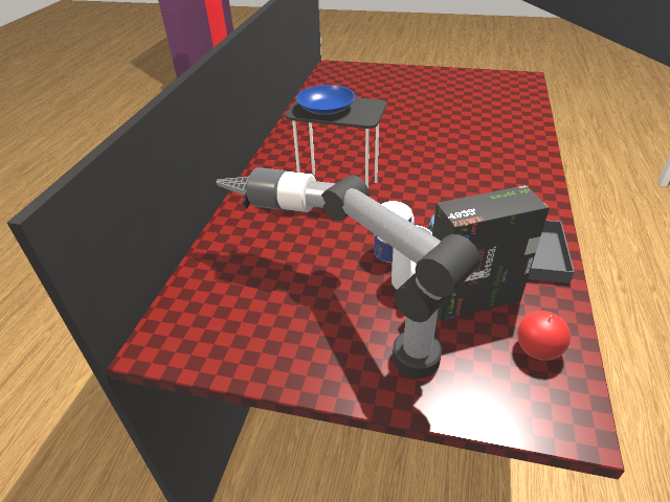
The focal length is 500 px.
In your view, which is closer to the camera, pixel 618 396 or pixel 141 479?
pixel 141 479

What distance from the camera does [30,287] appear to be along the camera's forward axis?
6.940 ft

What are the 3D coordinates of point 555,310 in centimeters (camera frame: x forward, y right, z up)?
(93.5, 41.1, -11.0)

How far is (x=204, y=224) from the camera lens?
1155mm

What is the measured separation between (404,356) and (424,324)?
0.087 metres

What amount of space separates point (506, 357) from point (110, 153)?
73.5 centimetres

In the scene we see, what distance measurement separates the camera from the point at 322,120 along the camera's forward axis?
3.529 ft

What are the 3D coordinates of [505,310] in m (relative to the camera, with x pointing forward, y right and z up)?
(0.938, 0.318, -0.111)

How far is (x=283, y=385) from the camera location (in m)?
0.828

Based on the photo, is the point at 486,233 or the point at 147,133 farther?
the point at 147,133

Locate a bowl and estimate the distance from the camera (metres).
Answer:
[326,98], 1.145 metres

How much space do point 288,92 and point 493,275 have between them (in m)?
1.017

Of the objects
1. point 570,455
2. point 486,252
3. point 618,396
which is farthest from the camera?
point 618,396

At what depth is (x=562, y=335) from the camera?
805 millimetres

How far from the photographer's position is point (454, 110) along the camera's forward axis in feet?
5.173

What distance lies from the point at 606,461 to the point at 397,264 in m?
0.450

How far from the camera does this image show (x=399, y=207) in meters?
1.008

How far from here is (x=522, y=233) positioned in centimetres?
83.2

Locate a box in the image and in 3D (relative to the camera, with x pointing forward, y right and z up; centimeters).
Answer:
(498, 245), at (83.4, 27.2, 1.0)
